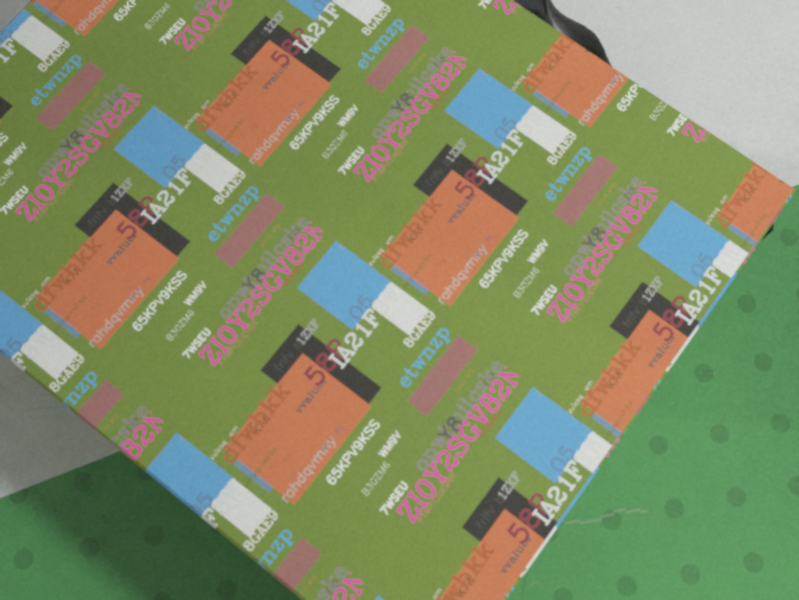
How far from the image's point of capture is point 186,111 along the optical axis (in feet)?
0.94

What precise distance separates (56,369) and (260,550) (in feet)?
0.24

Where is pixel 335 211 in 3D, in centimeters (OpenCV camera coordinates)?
(-1.8, -2.4, 27.7)

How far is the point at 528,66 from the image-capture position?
29.0 cm

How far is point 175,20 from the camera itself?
29.3cm

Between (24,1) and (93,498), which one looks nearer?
(93,498)

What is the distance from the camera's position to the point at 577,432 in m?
0.26

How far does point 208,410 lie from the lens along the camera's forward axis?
0.26 m

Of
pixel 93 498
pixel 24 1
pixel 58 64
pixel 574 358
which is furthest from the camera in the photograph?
pixel 24 1

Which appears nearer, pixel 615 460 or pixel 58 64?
pixel 58 64

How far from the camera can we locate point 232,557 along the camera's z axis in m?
0.31

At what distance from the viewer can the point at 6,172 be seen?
0.28 meters

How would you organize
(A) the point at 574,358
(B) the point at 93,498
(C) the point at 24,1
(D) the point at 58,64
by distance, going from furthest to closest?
1. (C) the point at 24,1
2. (B) the point at 93,498
3. (D) the point at 58,64
4. (A) the point at 574,358

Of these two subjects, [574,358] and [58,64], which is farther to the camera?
[58,64]

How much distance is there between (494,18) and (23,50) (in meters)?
0.14

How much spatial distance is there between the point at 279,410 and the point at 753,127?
0.20 m

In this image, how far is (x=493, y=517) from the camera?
255 millimetres

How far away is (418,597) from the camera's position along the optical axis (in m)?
0.25

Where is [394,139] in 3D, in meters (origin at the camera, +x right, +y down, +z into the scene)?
(-0.002, -0.045, 0.283)

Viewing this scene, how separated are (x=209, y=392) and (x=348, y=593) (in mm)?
63

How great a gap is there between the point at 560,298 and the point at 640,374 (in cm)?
2.9

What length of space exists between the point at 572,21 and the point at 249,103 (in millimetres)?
127

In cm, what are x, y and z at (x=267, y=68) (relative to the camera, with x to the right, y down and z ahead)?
(-3.8, -6.7, 28.9)
